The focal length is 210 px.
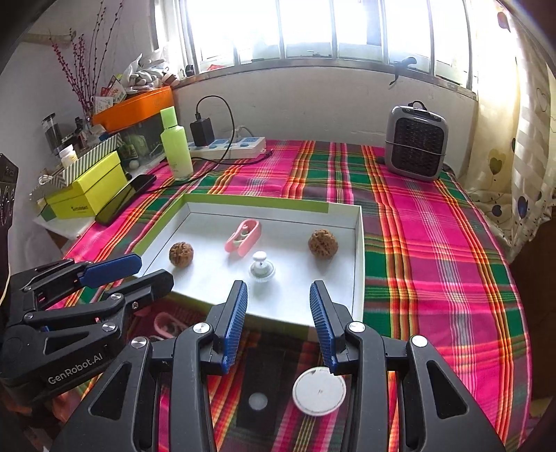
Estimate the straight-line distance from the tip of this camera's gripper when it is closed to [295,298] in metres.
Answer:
0.069

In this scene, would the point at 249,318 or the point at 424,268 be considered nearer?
the point at 249,318

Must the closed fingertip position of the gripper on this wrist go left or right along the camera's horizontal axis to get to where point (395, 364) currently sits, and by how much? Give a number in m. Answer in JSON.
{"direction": "right", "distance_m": 0.045}

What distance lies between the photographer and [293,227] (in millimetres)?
262

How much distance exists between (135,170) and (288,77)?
0.513 meters

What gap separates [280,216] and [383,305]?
158mm

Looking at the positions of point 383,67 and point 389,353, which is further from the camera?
point 383,67

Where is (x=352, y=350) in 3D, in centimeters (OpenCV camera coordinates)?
(2.9, 4.5, 6.9)

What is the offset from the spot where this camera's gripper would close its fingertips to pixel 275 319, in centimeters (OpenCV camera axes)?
(-0.1, 2.4, 1.3)

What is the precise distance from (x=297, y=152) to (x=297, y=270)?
31.2 cm

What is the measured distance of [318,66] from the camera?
1.392 feet

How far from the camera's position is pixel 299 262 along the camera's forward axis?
0.730ft

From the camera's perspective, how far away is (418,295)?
6.79 inches

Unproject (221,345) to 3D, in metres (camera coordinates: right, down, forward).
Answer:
(-0.021, 0.043, 0.073)

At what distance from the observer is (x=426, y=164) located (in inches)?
11.78

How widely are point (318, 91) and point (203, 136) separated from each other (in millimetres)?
322

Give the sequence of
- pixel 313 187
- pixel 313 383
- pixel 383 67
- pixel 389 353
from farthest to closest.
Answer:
1. pixel 383 67
2. pixel 313 187
3. pixel 313 383
4. pixel 389 353

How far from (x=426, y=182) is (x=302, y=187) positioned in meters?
0.250

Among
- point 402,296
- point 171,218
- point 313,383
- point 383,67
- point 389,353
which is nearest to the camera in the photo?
point 389,353

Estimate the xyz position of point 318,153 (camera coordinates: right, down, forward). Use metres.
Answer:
(0.091, -0.171, 0.432)

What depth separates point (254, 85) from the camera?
49.8 centimetres

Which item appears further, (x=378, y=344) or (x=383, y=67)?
(x=383, y=67)

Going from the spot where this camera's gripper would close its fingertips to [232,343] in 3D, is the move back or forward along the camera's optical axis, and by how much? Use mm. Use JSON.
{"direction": "back", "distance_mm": 51}

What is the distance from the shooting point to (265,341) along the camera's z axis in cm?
16.3

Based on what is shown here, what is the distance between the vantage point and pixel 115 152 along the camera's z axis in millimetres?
395

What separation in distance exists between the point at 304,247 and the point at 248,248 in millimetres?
62

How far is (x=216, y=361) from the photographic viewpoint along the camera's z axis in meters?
0.065
